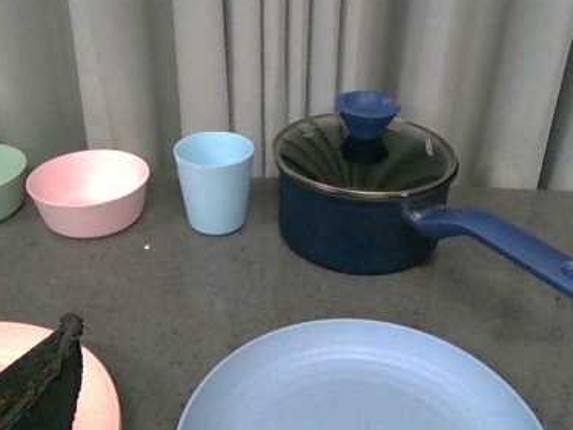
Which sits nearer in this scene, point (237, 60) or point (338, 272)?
point (338, 272)

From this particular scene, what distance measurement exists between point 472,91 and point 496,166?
0.093m

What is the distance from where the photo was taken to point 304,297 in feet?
1.733

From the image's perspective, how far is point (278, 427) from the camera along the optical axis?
1.314ft

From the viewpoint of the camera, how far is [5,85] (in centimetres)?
67.1

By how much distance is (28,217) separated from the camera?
0.633 metres

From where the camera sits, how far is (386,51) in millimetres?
652

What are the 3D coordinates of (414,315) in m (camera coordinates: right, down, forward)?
(0.105, 0.083, 0.509)

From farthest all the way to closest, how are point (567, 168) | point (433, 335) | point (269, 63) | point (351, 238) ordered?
point (567, 168), point (269, 63), point (351, 238), point (433, 335)

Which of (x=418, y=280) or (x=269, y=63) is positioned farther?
(x=269, y=63)

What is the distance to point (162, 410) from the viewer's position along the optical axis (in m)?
0.415

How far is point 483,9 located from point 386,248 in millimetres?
283

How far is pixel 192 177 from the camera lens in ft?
1.873

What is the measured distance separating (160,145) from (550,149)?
455mm

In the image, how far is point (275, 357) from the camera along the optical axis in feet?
1.431

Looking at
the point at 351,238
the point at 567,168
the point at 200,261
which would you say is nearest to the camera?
the point at 351,238

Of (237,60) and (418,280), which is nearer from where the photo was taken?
(418,280)

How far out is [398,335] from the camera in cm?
44.9

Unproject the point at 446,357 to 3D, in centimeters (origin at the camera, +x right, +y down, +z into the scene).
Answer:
(11.3, 10.1, 43.5)

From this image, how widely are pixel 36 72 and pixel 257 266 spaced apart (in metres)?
0.351

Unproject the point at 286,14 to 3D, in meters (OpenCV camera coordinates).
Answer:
(0.000, -0.200, 0.606)

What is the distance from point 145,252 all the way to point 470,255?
0.311m

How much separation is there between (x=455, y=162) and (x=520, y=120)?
0.158 meters
